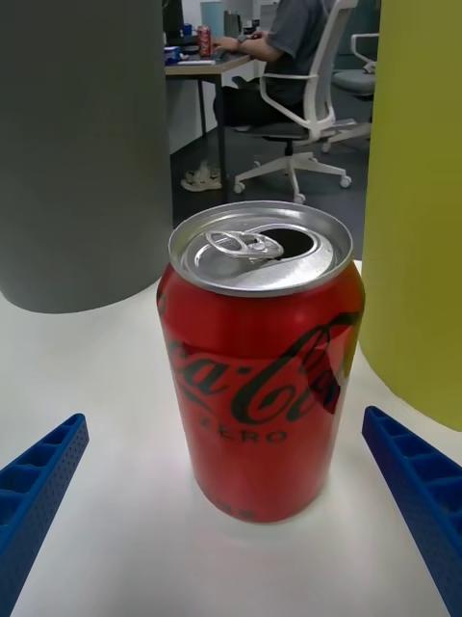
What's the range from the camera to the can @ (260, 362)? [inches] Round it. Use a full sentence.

The camera sees the can @ (260, 362) at a depth of 4 inches.

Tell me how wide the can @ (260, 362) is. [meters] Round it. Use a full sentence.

A grasp on the can @ (260, 362) requires a jaw opening of about 0.06 meters.

